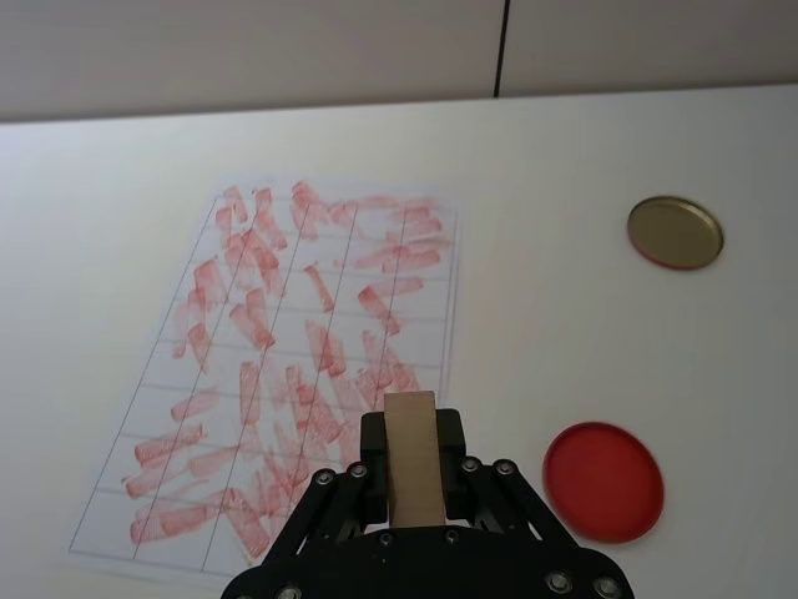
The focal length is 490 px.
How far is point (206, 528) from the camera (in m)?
0.277
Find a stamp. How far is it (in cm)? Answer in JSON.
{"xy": [410, 459], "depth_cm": 15.4}
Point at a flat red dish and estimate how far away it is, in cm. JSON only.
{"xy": [605, 479], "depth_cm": 27.5}
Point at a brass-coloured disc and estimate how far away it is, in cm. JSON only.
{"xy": [673, 231], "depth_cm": 35.9}
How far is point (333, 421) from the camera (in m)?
0.304
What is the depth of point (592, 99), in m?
0.439
